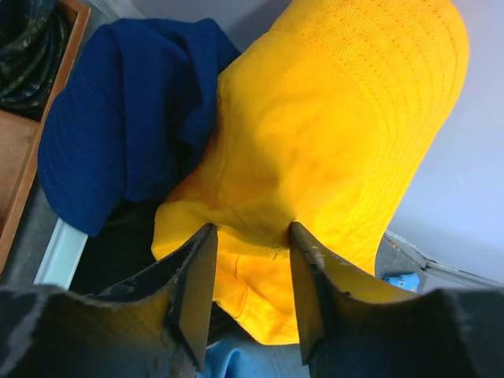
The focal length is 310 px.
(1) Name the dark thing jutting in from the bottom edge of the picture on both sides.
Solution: Gripper fingers
(2) Which one is more in the foreground, the object @ (16, 158) or the dark navy blue hat @ (126, 119)?
Solution: The dark navy blue hat.
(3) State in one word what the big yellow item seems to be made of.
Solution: Fabric
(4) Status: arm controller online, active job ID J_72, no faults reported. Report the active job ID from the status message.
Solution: The active job ID is J_72.
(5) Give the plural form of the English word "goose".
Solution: The plural of "goose" is "geese".
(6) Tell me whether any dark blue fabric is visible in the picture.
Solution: Yes, there is dark blue fabric at the upper left.
